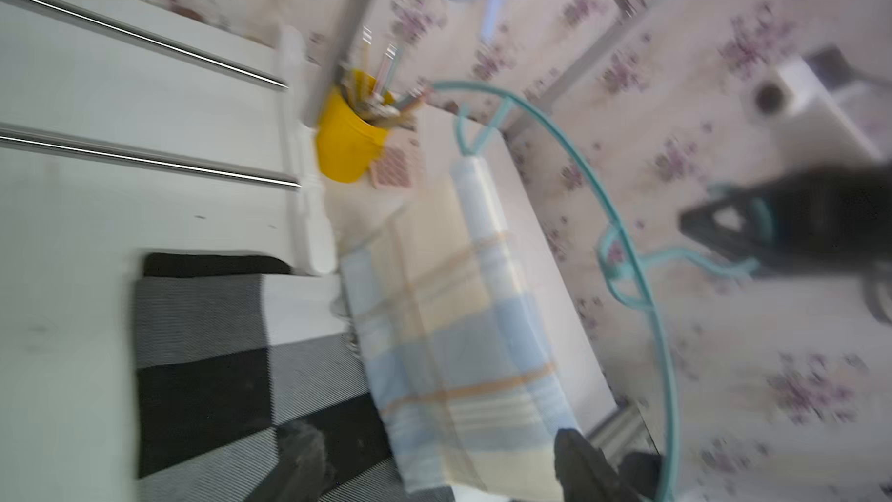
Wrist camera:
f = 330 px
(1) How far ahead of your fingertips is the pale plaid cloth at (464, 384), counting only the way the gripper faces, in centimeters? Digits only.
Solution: 14.5
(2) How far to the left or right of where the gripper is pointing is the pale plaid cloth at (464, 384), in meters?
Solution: 0.018 right
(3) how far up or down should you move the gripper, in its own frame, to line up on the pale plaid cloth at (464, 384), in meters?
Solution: 0.130 down
